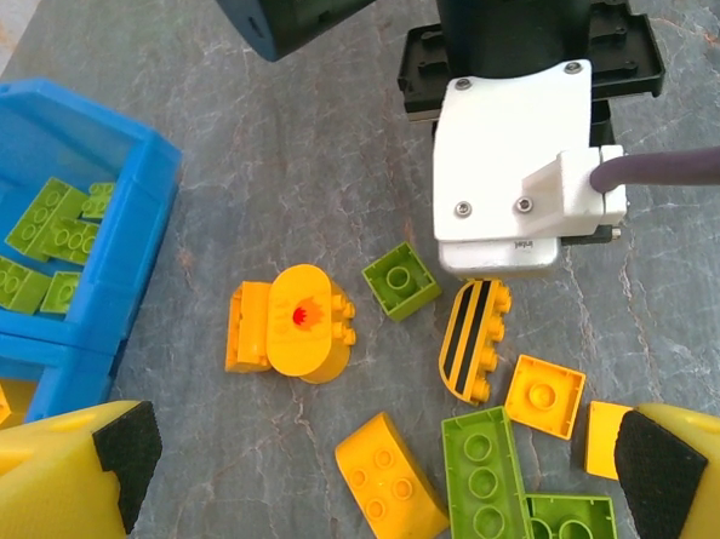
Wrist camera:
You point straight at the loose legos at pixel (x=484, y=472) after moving 4.3cm right and 10.9cm down.
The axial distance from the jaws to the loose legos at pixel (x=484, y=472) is 7.7cm.
